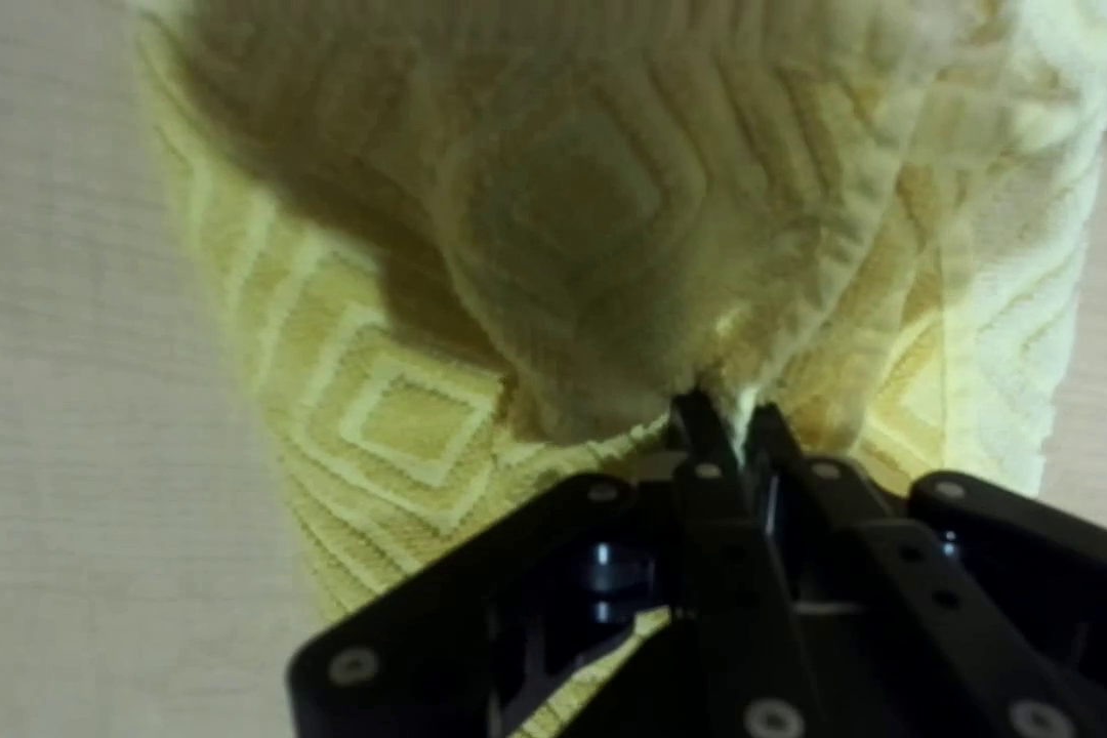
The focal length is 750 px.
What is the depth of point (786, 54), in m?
0.151
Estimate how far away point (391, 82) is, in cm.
15.2
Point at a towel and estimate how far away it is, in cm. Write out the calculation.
Location: (414, 419)
Edges: (223, 309), (1076, 309)
Size in pixels = 1076 - 223 = 853 px
Actual size ~ 18.5 cm
Distance from the camera = focal length * actual size / size in pixels = 750 * 18.5 / 853 = 16.3 cm
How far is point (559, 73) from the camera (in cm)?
15.4
